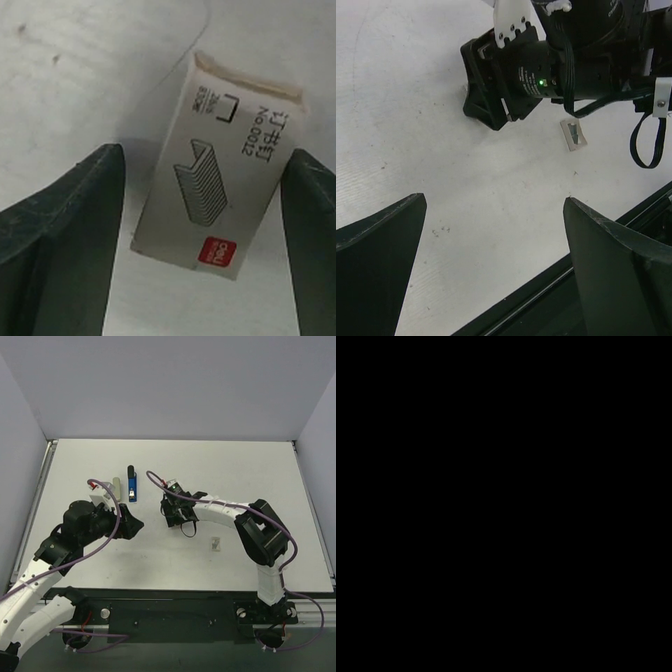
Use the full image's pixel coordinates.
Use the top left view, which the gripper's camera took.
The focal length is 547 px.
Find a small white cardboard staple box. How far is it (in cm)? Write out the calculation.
Position in the image: (221, 198)
Endpoints: (161, 150), (274, 187)
Size in pixels = sqrt((274 - 161)^2 + (187 - 150)^2) = 119 px
Physical size ≈ 3.1 cm
Distance = focal length * physical size / size in pixels = 547 * 3.1 / 119 = 14.2 cm
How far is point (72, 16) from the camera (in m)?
0.139
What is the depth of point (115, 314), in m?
0.170
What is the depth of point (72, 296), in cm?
9.5
